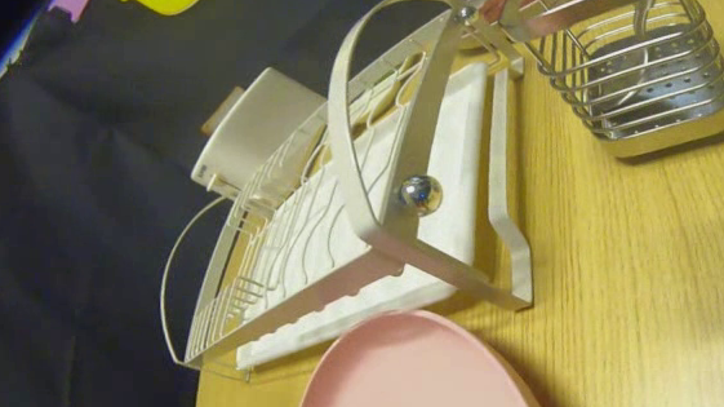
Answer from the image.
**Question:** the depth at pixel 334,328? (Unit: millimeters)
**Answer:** 283 millimeters

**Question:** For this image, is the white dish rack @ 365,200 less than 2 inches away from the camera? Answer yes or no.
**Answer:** No

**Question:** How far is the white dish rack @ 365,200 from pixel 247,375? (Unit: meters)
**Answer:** 0.410 meters

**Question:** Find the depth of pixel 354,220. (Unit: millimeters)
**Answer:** 142 millimeters

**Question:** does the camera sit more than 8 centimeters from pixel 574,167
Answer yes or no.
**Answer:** Yes

